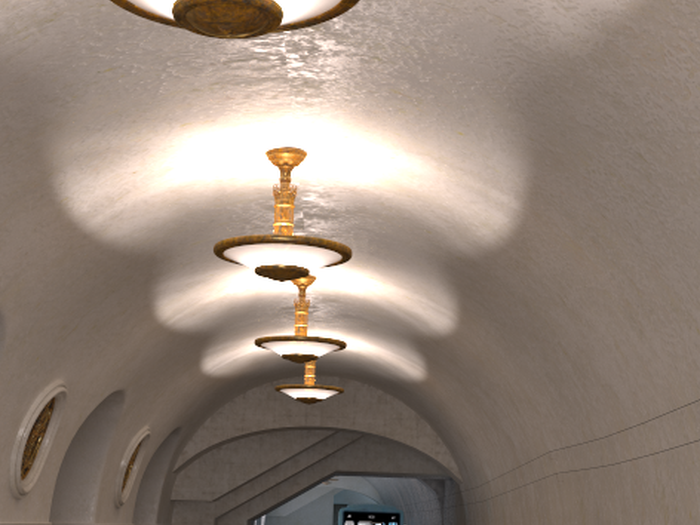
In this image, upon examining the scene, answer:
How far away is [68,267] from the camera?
10546mm

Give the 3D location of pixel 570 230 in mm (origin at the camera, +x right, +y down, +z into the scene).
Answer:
(1445, -203, 8833)

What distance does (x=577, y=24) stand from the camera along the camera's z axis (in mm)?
6209

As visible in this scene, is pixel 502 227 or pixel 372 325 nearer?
pixel 502 227

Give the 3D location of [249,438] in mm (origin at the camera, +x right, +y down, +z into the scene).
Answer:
(-1876, 3295, 24458)

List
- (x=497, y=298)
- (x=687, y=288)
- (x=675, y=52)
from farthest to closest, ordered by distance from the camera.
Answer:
(x=497, y=298) → (x=687, y=288) → (x=675, y=52)

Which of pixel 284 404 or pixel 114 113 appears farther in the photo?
pixel 284 404

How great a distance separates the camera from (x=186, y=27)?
4.87 metres

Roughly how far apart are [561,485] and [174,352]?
5.27 meters

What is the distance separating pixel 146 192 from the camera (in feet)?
32.7

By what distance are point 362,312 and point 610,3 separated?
34.8 ft

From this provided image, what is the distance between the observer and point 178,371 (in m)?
17.7

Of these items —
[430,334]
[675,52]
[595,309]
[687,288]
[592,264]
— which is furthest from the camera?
[430,334]

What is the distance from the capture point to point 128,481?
18.9 m

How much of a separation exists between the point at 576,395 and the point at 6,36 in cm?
677

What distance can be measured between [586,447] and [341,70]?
5.51 metres

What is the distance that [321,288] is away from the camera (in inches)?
594

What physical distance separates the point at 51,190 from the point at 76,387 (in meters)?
5.12

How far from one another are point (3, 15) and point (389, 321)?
34.0 feet

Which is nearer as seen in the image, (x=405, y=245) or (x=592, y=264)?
(x=592, y=264)

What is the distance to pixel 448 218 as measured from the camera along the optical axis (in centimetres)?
1051

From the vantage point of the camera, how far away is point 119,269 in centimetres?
1156

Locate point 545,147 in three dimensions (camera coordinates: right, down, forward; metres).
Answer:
(1.14, -0.67, 7.88)
